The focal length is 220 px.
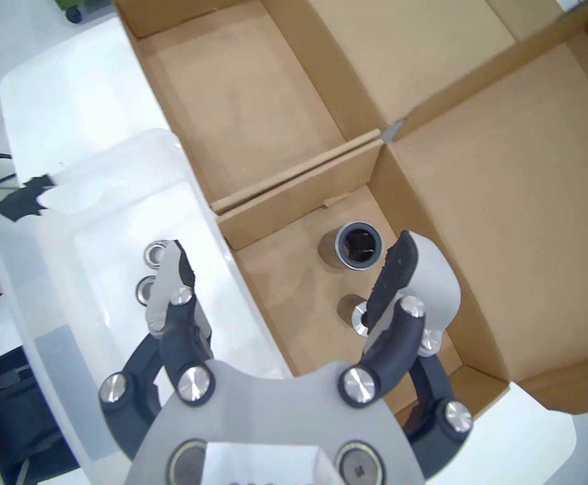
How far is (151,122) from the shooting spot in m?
0.29

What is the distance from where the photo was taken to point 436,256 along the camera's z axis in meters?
0.09

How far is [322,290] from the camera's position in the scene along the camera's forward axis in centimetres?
27.8

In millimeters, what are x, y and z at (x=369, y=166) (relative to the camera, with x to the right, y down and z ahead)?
(97, -79, 259)

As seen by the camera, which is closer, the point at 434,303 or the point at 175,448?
the point at 175,448

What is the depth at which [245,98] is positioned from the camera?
29.8 cm

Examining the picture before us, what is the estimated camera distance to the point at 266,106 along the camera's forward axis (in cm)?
29.9

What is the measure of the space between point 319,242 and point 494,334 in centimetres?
21.4

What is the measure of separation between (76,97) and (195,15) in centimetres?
20.8

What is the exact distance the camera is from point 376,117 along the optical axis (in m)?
0.24

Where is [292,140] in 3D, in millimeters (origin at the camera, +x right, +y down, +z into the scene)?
(6, -125, 296)

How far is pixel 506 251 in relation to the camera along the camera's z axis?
0.20 meters

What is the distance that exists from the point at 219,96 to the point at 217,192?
0.14m

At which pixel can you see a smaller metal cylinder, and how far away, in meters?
[359,317], 0.228 meters

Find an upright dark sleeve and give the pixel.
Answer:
[351,250]

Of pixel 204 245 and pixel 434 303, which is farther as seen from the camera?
pixel 204 245

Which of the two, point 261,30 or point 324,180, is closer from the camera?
point 324,180

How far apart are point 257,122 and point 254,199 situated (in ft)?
0.45

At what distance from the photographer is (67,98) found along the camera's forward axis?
28.6 centimetres
